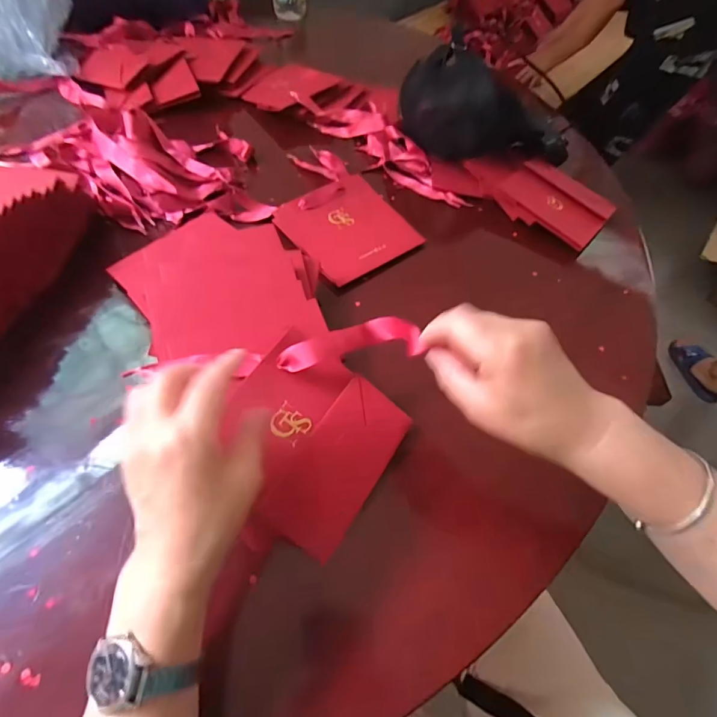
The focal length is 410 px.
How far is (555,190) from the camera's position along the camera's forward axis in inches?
22.52

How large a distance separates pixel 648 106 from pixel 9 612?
79.43 inches

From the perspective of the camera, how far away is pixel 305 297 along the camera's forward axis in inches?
15.49

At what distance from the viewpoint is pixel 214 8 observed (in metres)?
0.881

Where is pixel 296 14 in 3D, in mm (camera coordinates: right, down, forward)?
(-146, -810, 960)

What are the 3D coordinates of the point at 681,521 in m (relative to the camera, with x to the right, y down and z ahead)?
(0.191, 0.096, 0.241)

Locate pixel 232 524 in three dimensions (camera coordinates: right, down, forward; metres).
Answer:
(-0.072, 0.095, 0.235)

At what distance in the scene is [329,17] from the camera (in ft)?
3.789

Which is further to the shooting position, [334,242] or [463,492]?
[334,242]

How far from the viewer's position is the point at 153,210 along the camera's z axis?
1.684 feet

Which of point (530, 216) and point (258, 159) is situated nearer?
point (530, 216)

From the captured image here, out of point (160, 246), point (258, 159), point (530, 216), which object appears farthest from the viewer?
point (258, 159)

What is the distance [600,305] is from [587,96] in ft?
5.054

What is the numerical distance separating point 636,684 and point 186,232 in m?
1.268

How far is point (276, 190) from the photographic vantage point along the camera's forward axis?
57.5cm

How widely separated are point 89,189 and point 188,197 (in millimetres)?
115

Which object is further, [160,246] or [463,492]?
[160,246]

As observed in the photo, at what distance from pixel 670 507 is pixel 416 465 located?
19.5 centimetres

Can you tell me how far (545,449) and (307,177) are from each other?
50.8 centimetres

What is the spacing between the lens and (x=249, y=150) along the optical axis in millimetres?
597

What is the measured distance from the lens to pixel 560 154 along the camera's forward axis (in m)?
0.634

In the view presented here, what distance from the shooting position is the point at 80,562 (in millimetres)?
304

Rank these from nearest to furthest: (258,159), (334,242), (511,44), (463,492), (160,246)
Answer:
1. (463,492)
2. (160,246)
3. (334,242)
4. (258,159)
5. (511,44)
